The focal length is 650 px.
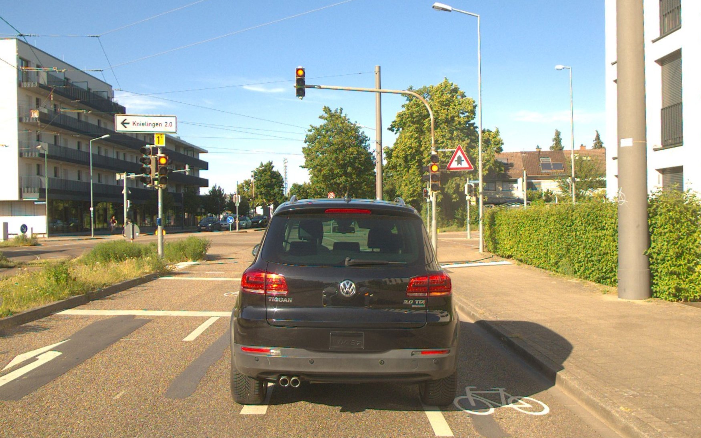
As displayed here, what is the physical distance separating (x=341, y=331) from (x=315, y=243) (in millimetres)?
640

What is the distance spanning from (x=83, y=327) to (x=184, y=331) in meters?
1.41

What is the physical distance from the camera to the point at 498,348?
7.78 m

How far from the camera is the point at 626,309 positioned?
956 cm

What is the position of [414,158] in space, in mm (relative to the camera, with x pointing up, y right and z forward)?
(4409, 4858, 49199)

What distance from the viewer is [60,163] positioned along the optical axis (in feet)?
200

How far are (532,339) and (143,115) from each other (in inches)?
585

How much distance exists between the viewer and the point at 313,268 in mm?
4714

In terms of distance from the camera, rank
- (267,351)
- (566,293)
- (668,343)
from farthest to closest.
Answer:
1. (566,293)
2. (668,343)
3. (267,351)

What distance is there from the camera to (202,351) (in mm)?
7364

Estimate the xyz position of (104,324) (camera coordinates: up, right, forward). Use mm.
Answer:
(-1407, -3453, 9121)

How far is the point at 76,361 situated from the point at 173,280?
851cm

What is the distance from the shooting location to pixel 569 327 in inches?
325

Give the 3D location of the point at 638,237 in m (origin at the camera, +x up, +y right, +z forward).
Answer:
(-0.28, 4.79, 10.69)

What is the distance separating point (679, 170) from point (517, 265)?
4.86 meters

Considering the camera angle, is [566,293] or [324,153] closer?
[566,293]

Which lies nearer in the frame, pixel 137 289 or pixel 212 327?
pixel 212 327

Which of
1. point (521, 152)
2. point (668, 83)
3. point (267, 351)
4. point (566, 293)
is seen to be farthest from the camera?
point (521, 152)

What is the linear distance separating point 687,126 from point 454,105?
34.9m

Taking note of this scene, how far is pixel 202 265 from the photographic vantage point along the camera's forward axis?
20.2 m

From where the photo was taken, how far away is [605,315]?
9.08 meters

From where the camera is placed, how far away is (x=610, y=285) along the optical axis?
41.4ft

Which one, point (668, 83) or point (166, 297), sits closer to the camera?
point (166, 297)
